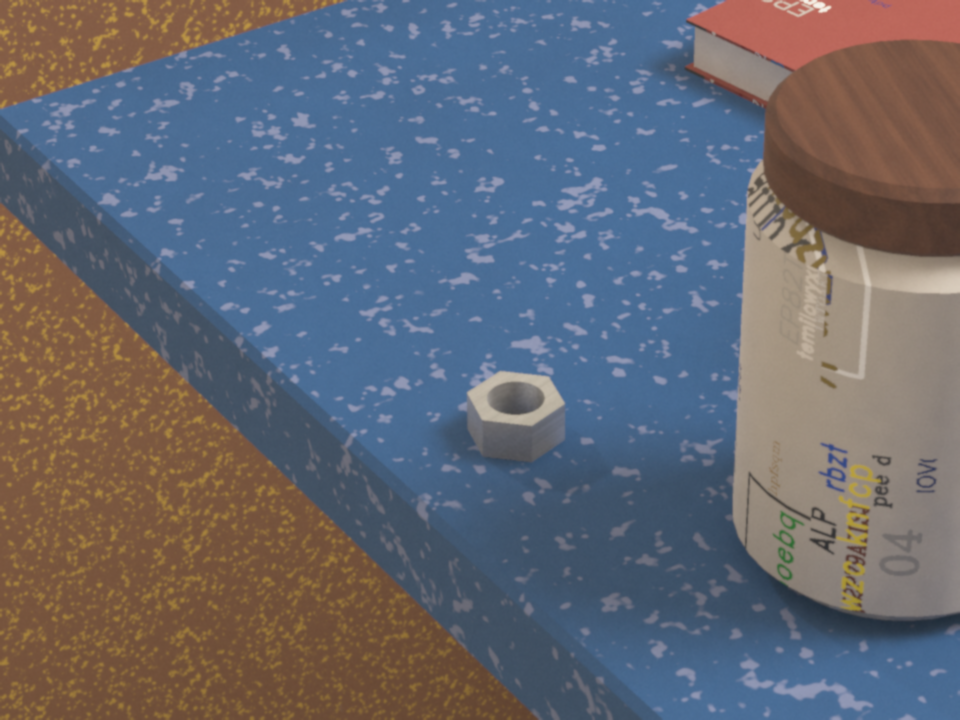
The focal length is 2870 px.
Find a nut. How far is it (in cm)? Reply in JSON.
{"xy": [516, 416], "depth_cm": 63.1}
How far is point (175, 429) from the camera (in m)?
1.256
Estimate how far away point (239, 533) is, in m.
1.308
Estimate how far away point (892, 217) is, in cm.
53.1
